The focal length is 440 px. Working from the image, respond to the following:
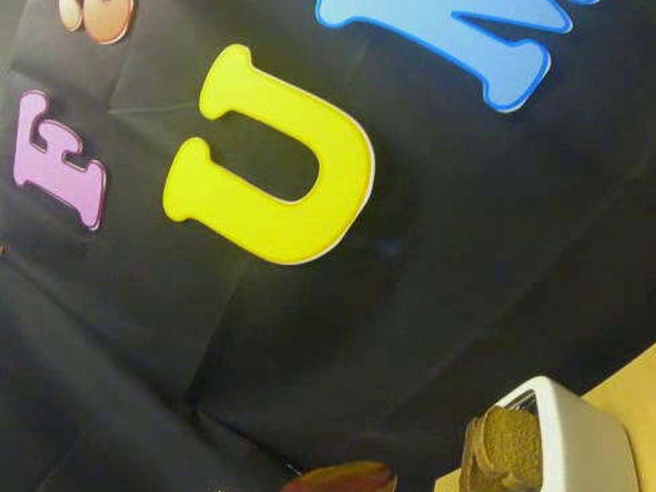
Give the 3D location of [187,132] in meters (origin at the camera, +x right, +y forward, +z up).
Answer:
(-0.204, 0.606, 0.200)

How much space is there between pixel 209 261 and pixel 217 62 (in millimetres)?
353

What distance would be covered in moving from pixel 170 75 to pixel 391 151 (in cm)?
35.4

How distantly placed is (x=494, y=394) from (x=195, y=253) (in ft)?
1.774

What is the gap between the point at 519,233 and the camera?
503 mm

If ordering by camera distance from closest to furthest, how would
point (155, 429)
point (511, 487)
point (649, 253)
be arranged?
1. point (511, 487)
2. point (649, 253)
3. point (155, 429)

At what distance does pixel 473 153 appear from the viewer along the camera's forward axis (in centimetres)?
48.8

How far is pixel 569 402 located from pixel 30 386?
3.456ft

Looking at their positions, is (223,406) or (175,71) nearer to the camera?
(175,71)

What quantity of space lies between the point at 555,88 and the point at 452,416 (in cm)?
56.6

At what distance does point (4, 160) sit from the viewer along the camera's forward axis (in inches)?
30.77

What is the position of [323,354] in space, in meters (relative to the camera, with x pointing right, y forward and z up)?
(-0.007, 0.667, -0.195)

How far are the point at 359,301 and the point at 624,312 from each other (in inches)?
15.07

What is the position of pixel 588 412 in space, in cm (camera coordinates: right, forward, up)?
(28.2, 36.5, -18.3)

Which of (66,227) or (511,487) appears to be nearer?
(511,487)

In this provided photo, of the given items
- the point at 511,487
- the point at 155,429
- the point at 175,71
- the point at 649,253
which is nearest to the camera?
the point at 511,487

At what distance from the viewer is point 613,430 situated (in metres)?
0.360

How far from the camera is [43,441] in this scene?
0.772 meters

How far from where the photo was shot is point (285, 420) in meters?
0.713

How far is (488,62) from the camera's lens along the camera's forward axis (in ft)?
1.442

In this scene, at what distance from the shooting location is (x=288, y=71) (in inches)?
20.50

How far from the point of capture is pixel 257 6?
0.492m

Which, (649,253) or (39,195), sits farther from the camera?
(39,195)
